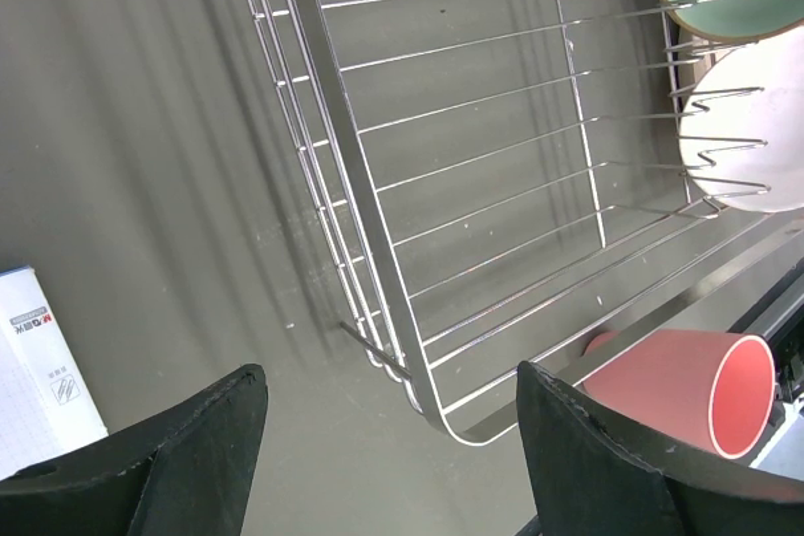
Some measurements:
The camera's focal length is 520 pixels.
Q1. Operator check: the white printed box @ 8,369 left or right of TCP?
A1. To reach the white printed box @ 8,369, the hand has to go left.

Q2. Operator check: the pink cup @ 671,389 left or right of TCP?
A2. To reach the pink cup @ 671,389, the hand has to go right.

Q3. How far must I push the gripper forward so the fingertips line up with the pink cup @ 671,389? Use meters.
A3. The remaining forward travel before the fingers are even with the pink cup @ 671,389 is 0.089 m.

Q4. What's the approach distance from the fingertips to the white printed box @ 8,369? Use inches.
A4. Projected onto the approach axis, the distance from the fingertips to the white printed box @ 8,369 comes to 1.2 in.

